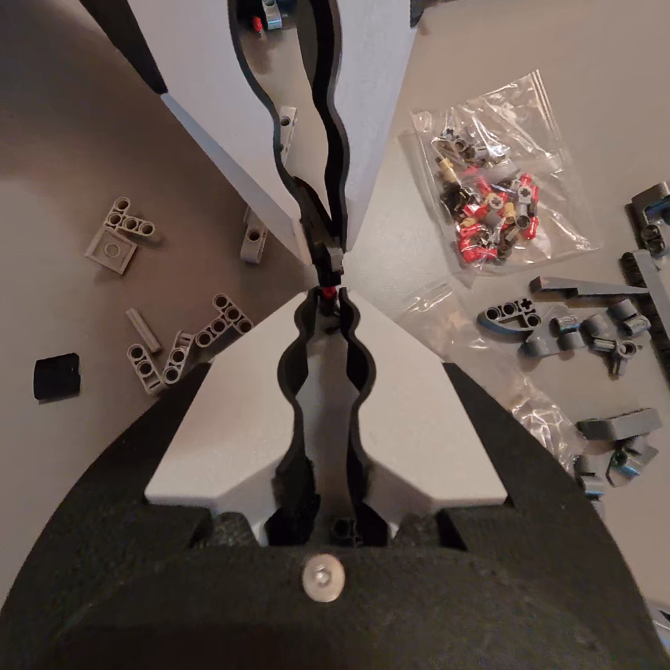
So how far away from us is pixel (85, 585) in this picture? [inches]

2.0 in

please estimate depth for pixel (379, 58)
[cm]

9.0 cm

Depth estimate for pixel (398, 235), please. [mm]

177 mm

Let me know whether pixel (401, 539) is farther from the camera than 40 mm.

Yes

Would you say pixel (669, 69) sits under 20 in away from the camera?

Yes

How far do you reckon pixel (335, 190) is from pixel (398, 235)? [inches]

2.9 in

